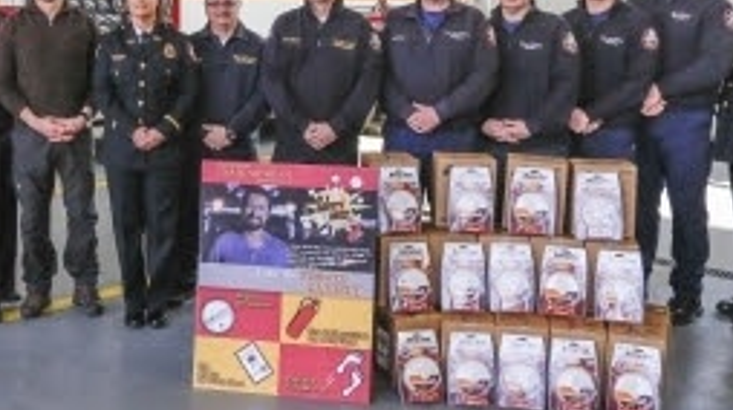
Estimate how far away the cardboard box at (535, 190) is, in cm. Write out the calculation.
Opposite edges: (535, 155), (535, 236)
Physical size ~ 33.8 cm
Size in pixels = 236 - 155 = 81 px
Focal length ~ 890 px
Distance from the camera = focal length * physical size / size in pixels = 890 * 33.8 / 81 = 371.4 cm
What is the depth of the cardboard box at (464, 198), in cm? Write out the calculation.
Opposite edges: (464, 153), (464, 233)
Physical size ~ 33.6 cm
Size in pixels = 233 - 153 = 80 px
Distance from the camera = focal length * physical size / size in pixels = 890 * 33.6 / 80 = 373.8 cm
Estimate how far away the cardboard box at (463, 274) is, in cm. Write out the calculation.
Opposite edges: (463, 236), (463, 313)
Physical size ~ 30.6 cm
Size in pixels = 313 - 236 = 77 px
Distance from the camera = focal length * physical size / size in pixels = 890 * 30.6 / 77 = 353.7 cm
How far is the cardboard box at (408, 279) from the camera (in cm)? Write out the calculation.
Opposite edges: (407, 234), (407, 314)
Physical size ~ 32.3 cm
Size in pixels = 314 - 234 = 80 px
Distance from the camera = focal length * physical size / size in pixels = 890 * 32.3 / 80 = 359.3 cm
